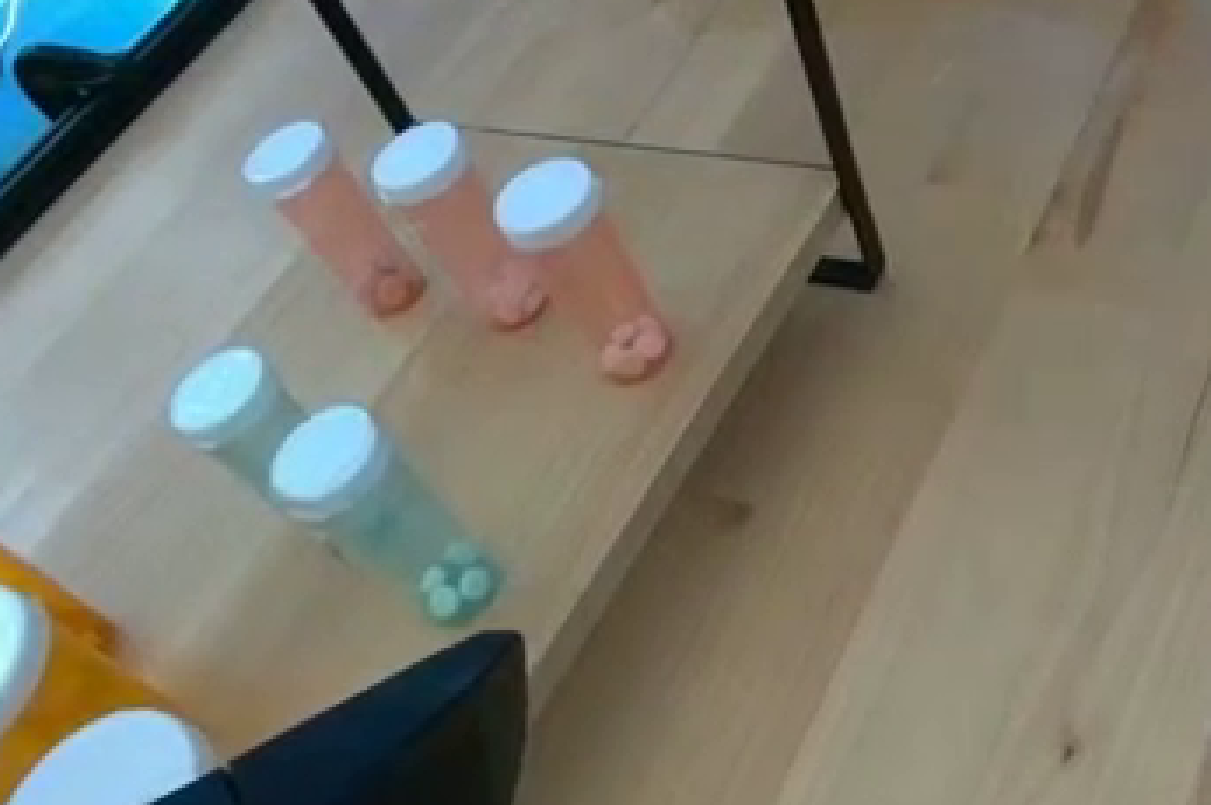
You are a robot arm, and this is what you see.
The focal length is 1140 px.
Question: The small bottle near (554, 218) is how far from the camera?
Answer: I'd say 28 centimeters.

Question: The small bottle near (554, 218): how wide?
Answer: 2 centimeters

